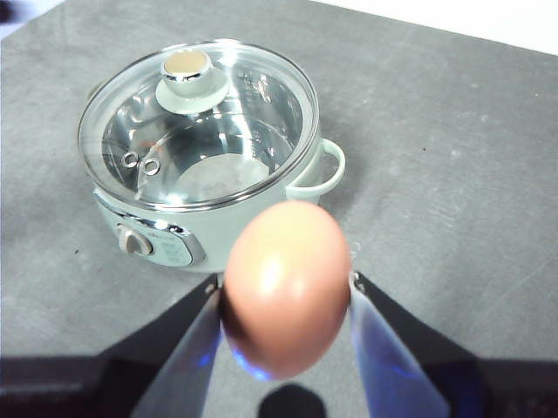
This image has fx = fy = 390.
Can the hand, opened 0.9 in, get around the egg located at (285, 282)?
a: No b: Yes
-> a
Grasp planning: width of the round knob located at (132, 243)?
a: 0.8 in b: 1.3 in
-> b
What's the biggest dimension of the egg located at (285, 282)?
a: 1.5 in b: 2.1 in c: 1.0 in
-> b
